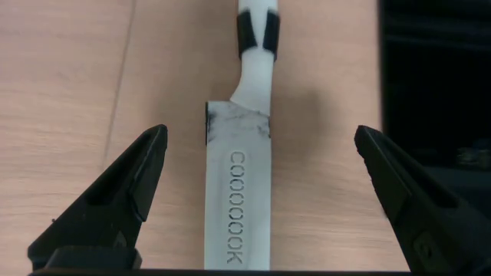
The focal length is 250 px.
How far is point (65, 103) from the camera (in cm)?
19.5
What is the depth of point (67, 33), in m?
0.207
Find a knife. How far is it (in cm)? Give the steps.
Pixel: (244, 207)
Endpoints: (205, 133), (270, 135)
Apparent size = √((270 - 205)² + (135 - 133)²) = 65 px
True size ≈ 4.3 cm
Distance = focal length · true size / apparent size = 250 · 4.3 / 65 = 16.5 cm
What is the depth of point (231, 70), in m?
0.206
